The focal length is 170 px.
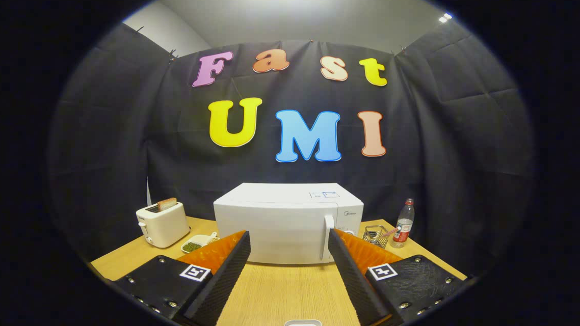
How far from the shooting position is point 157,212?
43.4cm

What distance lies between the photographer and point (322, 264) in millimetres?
416

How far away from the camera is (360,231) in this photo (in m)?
0.60

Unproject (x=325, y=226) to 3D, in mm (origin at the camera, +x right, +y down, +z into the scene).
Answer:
(90, 185, 391)

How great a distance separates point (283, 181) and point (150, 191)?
87.4 cm

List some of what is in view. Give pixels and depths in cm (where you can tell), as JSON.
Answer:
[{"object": "white microwave", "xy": [287, 223], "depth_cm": 39.7}, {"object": "wood table", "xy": [277, 292]}]

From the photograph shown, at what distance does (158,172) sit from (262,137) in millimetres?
690

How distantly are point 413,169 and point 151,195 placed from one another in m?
1.59

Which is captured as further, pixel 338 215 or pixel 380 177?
pixel 380 177

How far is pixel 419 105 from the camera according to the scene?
0.70 m

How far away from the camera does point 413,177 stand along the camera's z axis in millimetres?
746

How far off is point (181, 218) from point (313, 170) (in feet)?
2.22

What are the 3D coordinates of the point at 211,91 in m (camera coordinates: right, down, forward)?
(-0.475, -0.495, 0.845)

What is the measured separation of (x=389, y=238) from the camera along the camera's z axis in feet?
1.67

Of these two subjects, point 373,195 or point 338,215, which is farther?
point 373,195

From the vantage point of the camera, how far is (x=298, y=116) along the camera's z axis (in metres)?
0.85

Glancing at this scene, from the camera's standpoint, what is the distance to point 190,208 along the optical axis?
2.637ft

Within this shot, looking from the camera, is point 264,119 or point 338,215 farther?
point 264,119
